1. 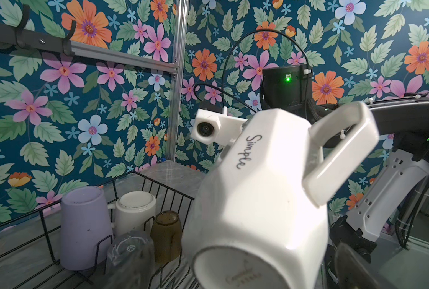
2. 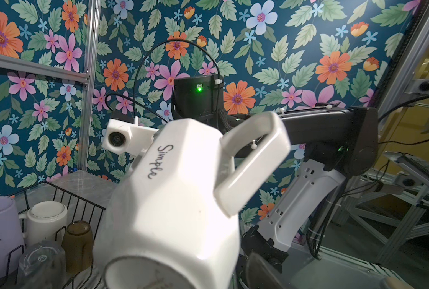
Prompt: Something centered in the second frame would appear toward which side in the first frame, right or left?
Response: Right.

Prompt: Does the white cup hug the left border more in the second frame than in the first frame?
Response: Yes.

